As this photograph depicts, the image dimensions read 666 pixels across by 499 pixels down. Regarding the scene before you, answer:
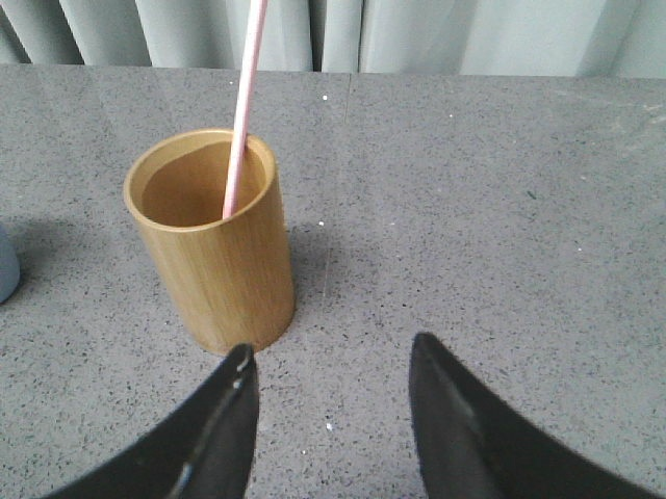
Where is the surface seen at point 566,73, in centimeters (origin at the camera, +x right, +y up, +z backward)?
(25.9, 18.0, -56.5)

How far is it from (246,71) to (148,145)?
256 mm

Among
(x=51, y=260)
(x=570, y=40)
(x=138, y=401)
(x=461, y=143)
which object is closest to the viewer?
(x=138, y=401)

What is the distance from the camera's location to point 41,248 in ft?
1.357

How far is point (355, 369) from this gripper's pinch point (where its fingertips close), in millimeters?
227

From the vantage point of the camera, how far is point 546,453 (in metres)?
0.068

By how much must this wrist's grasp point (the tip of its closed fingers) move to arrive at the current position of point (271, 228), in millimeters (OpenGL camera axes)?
(-34, 37, -156)

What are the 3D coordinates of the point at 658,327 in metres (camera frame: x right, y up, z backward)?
(0.223, -0.061, -0.351)

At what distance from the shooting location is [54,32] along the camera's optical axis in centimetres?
60.5

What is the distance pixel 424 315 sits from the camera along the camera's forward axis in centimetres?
36.3

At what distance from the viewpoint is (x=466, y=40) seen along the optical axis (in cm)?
58.7

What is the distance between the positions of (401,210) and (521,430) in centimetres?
36.3

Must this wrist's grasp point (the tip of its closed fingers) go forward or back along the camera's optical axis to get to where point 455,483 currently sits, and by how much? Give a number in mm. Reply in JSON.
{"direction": "back", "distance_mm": 36}

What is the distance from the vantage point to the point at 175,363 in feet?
1.122

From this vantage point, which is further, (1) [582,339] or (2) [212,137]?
(1) [582,339]

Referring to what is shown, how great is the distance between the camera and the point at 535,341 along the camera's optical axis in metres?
0.347

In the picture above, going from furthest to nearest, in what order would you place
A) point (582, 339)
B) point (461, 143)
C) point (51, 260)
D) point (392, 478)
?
point (461, 143) > point (51, 260) > point (582, 339) > point (392, 478)

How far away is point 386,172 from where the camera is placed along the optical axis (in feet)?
1.531

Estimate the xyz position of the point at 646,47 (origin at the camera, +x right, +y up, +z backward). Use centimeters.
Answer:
(35.1, 21.1, -57.2)

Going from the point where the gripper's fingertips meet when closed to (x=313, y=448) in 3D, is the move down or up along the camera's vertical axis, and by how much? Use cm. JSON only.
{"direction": "down", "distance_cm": 9.3}

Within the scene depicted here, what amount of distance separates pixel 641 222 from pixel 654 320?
96mm

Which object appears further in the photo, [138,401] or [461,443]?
[138,401]

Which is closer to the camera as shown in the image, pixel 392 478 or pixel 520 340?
pixel 392 478

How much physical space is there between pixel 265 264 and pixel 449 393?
20.5 cm

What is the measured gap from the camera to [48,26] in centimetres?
59.6

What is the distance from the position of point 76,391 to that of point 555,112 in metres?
0.486

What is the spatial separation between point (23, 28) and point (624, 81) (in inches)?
26.24
